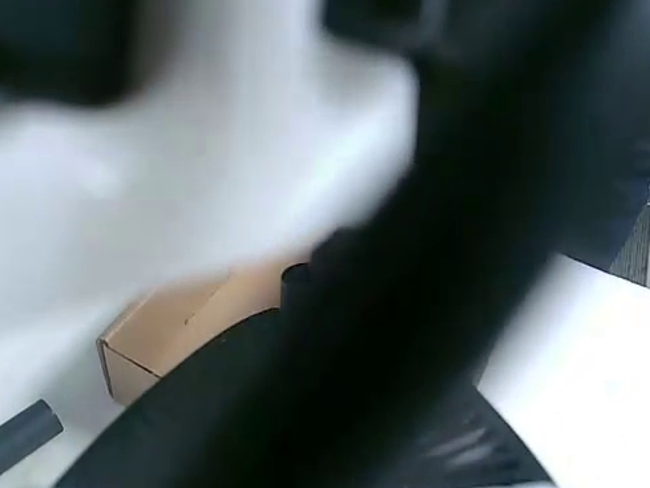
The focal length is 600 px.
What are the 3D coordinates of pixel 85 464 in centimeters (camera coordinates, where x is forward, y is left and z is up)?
(8.7, 3.4, -3.1)

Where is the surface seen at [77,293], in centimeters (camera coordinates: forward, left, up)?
(33.3, 13.5, -2.7)

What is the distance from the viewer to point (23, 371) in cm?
30.0

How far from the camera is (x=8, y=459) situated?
264 mm

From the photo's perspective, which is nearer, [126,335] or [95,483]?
[95,483]

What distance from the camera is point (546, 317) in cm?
36.9

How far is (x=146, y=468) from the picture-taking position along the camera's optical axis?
86 millimetres

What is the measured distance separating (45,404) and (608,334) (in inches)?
12.37

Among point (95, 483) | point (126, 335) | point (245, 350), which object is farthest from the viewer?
point (126, 335)

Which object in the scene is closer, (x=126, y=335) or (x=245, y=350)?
(x=245, y=350)

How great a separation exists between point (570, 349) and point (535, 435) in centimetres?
6.8

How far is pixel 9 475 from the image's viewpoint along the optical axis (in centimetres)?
26.6

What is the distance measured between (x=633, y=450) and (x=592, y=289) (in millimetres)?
110

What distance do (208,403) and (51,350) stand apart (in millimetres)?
241

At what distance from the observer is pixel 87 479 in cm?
8.4

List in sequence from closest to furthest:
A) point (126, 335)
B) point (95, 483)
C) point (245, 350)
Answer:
point (95, 483), point (245, 350), point (126, 335)

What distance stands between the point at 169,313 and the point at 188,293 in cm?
1.6

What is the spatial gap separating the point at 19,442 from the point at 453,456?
0.787 ft

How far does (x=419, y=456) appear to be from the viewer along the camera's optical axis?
9.0cm

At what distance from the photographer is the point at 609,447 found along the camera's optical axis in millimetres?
313

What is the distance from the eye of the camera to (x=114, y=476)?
0.277ft

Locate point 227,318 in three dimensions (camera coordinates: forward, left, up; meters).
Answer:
(0.331, 0.053, -0.041)

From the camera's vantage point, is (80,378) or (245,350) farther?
(80,378)
